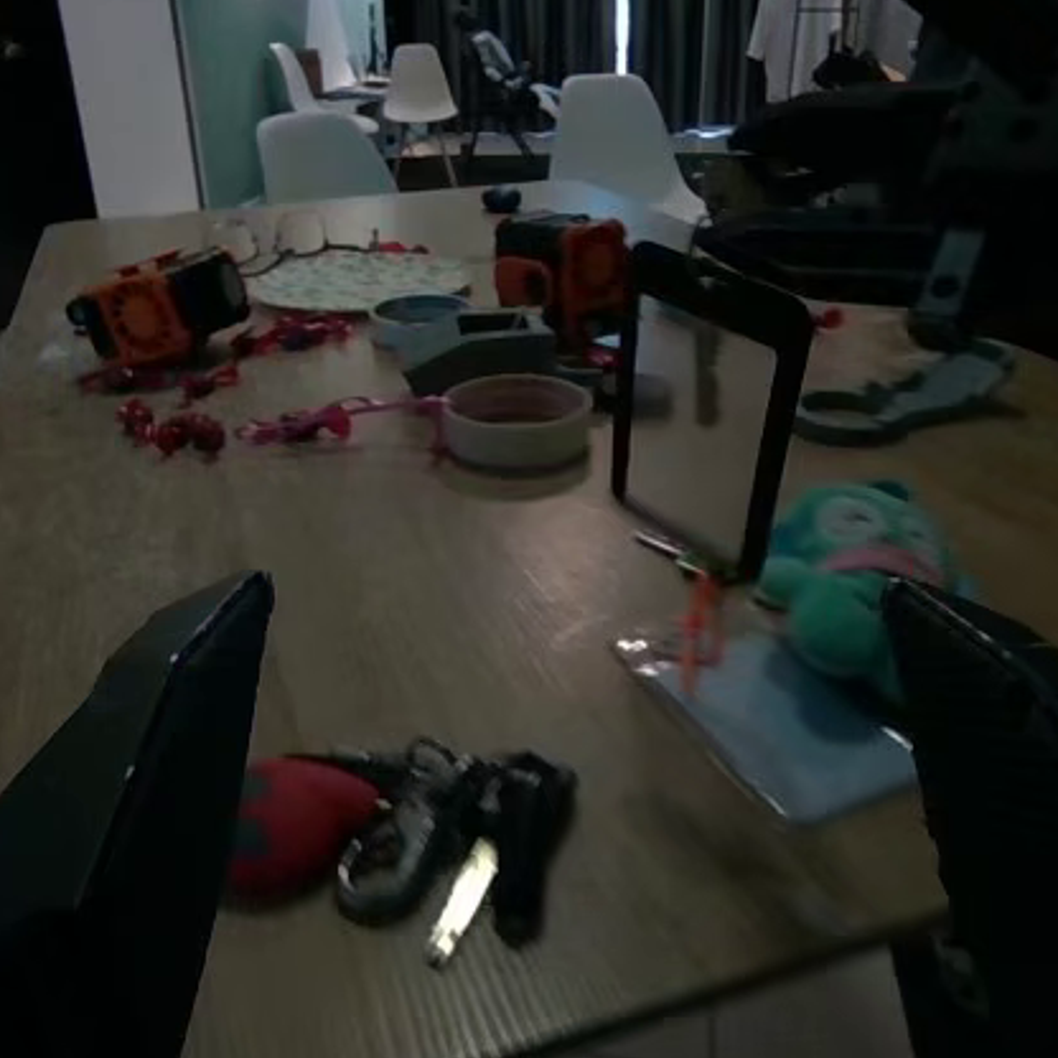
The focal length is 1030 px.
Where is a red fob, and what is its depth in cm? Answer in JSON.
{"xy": [288, 815], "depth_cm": 29.1}
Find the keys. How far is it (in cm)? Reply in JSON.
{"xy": [448, 810], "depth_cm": 30.1}
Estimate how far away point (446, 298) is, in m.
0.755
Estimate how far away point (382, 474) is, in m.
0.530
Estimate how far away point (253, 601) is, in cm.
10.2
